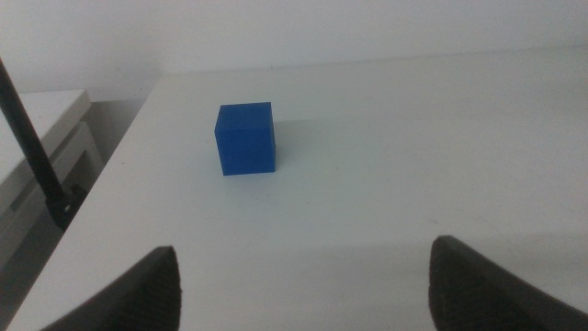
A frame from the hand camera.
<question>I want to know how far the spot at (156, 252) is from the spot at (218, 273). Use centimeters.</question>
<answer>approx. 19.4 centimeters</answer>
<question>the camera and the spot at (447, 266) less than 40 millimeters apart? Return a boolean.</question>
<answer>false</answer>
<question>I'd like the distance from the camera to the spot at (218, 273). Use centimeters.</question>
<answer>approx. 29.7 centimeters</answer>
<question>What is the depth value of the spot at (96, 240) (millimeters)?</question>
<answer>approx. 336 millimeters</answer>
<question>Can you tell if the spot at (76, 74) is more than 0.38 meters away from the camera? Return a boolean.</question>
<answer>true</answer>
